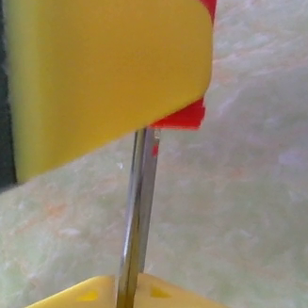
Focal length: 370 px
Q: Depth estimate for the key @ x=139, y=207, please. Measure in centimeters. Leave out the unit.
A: 8.7
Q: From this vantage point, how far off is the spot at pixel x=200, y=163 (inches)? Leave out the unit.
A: 13.4
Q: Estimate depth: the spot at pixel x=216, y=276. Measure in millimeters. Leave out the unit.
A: 265
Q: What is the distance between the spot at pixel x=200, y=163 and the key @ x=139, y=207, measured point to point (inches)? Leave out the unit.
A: 10.2
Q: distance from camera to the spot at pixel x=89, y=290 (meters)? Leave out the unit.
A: 0.081
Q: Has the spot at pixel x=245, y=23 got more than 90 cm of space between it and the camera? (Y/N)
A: N
